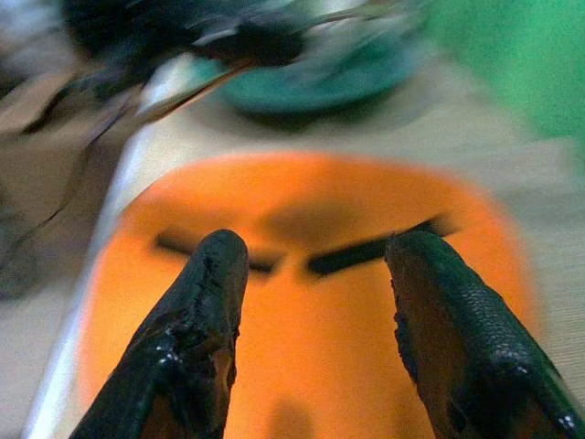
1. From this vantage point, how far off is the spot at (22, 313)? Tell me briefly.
The depth is 93.9cm.
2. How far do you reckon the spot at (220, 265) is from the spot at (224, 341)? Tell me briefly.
About 1.8cm, straight-line.
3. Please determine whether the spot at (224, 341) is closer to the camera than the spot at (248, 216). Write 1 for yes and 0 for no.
1
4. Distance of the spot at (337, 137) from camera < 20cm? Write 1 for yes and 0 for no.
0
